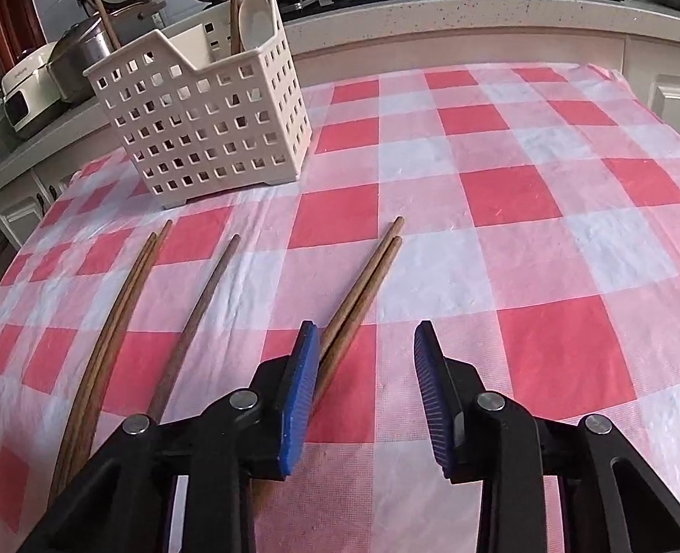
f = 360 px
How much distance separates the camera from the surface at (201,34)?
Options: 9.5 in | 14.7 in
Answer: 9.5 in
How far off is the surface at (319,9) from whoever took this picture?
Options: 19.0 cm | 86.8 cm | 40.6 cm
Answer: 40.6 cm
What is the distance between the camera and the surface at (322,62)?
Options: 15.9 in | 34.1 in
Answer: 15.9 in
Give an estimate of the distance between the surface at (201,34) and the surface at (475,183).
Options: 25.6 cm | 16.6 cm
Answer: 25.6 cm
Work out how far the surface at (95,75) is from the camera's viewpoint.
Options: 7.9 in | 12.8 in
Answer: 7.9 in
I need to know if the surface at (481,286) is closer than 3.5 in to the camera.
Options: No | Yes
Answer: No
